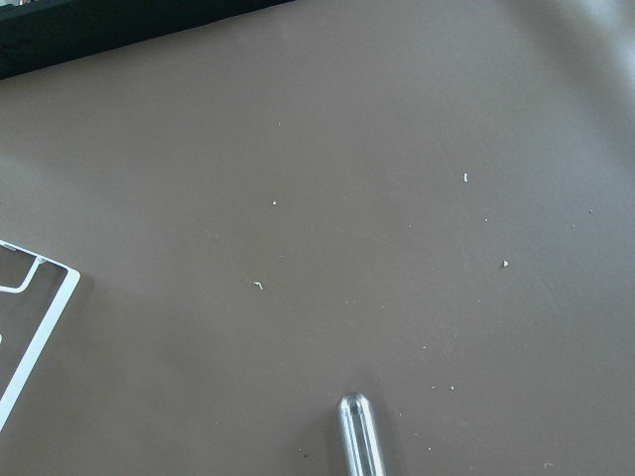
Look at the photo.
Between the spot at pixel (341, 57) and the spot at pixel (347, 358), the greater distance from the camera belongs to the spot at pixel (341, 57).
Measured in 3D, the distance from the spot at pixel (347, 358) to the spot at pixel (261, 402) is 6.4 centimeters.
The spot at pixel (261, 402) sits 30.6 centimeters from the camera.
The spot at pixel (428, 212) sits 34.5 centimeters from the camera.
